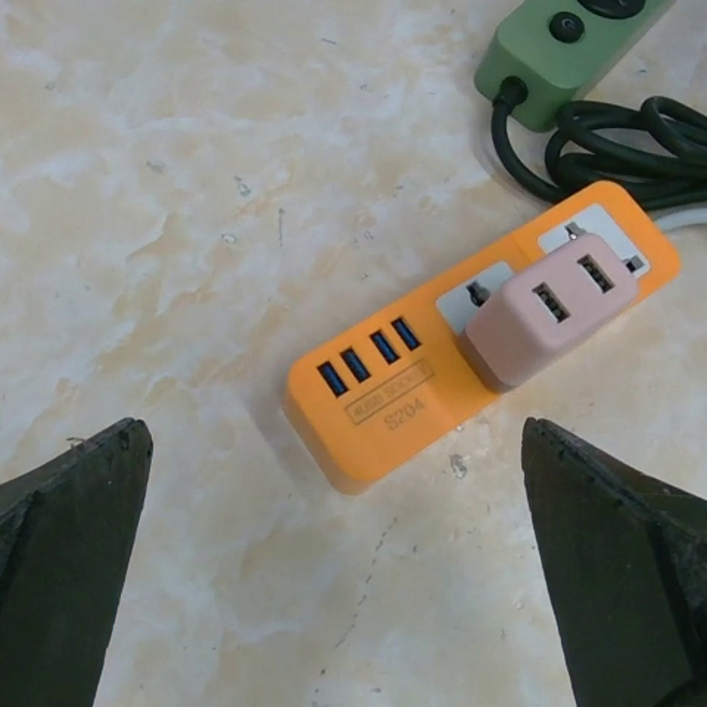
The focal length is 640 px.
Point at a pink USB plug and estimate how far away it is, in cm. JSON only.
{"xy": [556, 302], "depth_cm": 18.4}
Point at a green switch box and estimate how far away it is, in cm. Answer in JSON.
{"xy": [560, 43], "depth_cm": 27.8}
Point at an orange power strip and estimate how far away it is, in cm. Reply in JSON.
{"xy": [386, 389], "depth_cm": 21.6}
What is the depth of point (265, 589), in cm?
22.0
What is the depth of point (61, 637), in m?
0.101
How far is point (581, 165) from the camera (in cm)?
27.3
